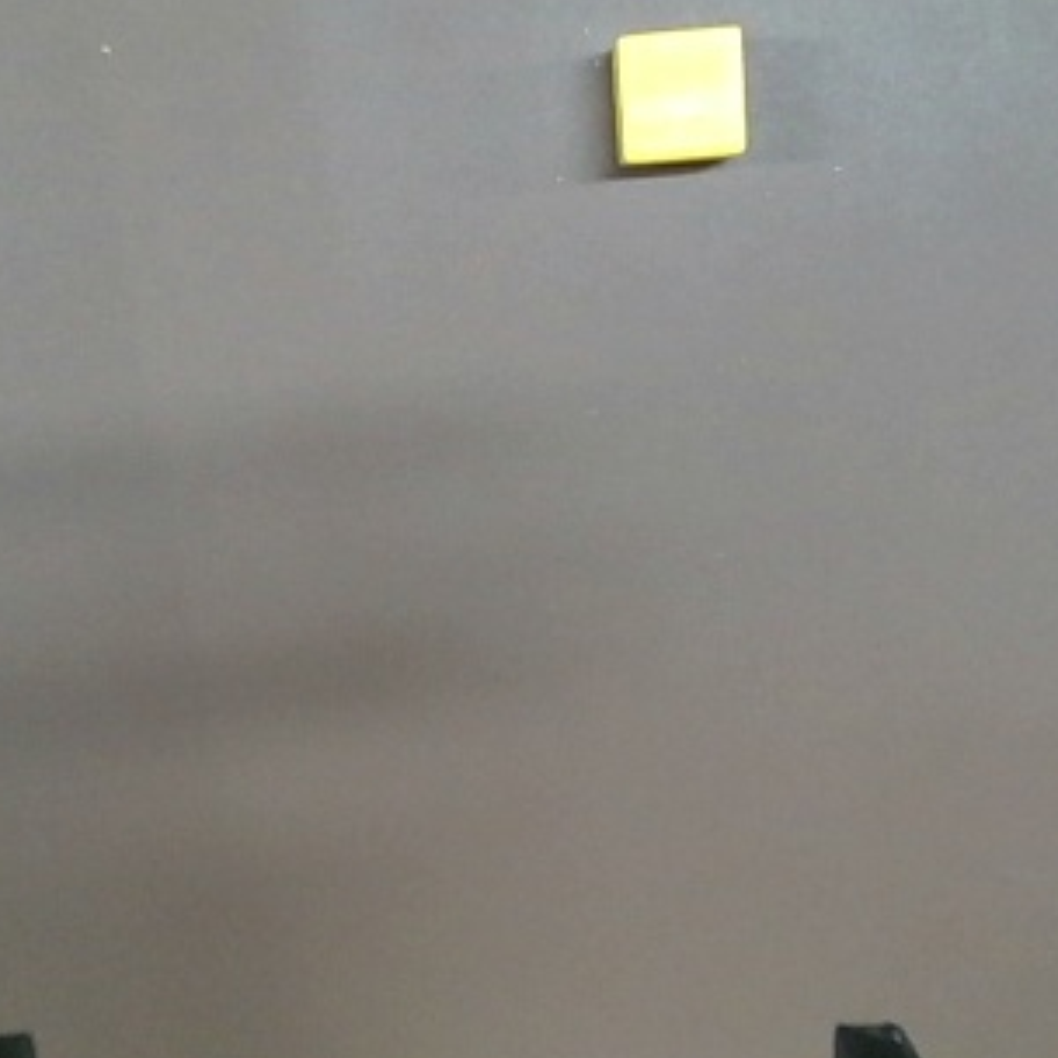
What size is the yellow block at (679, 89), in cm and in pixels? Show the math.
Real span: about 5.1 cm
Endpoints: (675, 32), (684, 160)
Span in the image = sqrt((684 - 675)^2 + (160 - 32)^2) = 128 px
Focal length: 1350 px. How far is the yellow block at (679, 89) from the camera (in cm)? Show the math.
Distance = focal length * real span / span in the image = 1350 * 5.1 / 128 = 53.8 cm
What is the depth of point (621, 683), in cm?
64.8
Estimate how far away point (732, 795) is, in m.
0.66
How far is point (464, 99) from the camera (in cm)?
58.0
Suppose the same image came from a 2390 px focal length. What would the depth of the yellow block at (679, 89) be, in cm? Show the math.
Distance = focal length * real span / span in the image = 2390 * 5.1 / 128 = 95.2 cm
